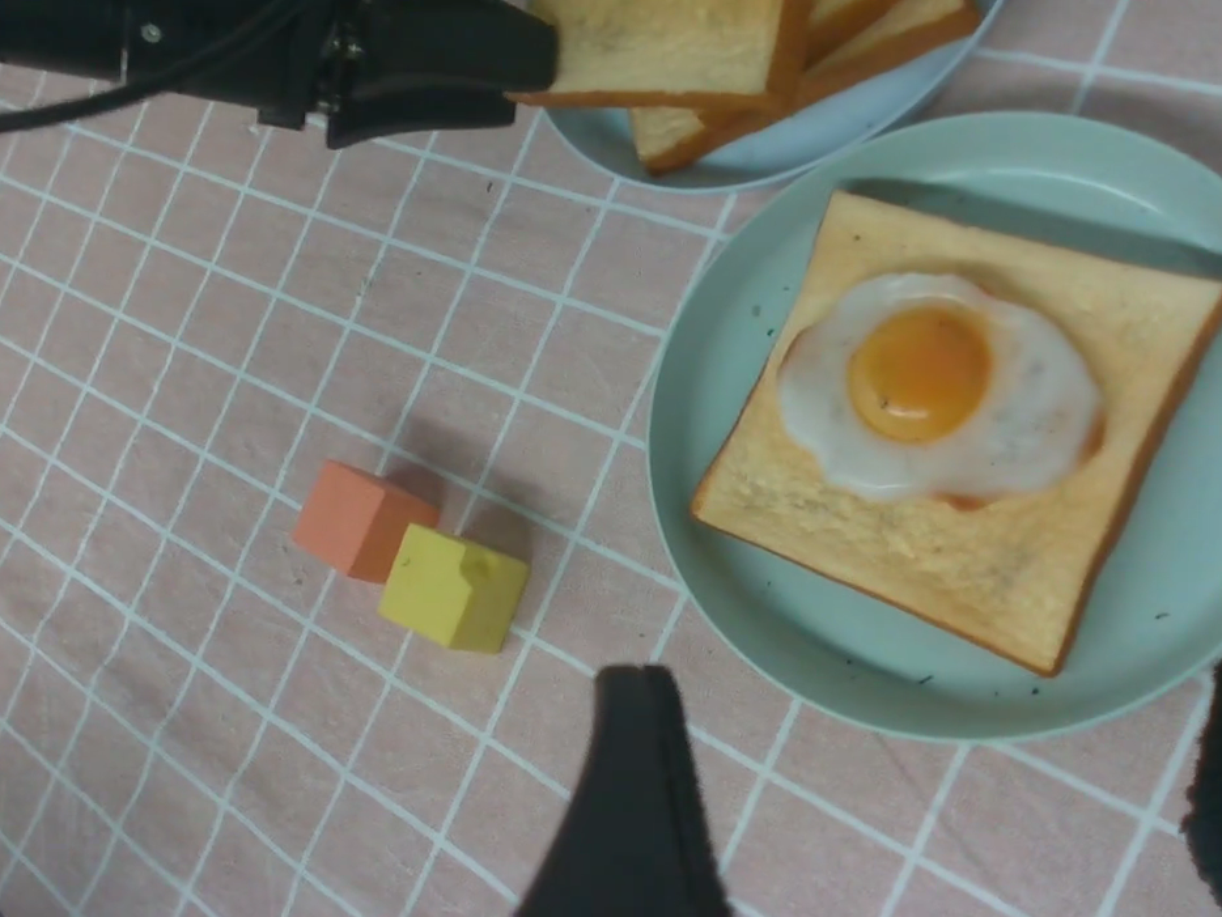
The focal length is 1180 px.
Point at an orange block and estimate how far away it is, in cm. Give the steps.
Pixel: (360, 513)
Edges: (341, 570), (386, 481)
Size in pixels = sqrt((386 - 341)**2 + (570 - 481)**2) = 100 px
Physical size ~ 3.6 cm
Depth = focal length * physical size / size in pixels = 1180 * 3.6 / 100 = 42.5 cm
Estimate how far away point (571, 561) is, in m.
0.425
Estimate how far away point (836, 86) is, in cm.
39.5
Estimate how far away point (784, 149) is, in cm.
41.1
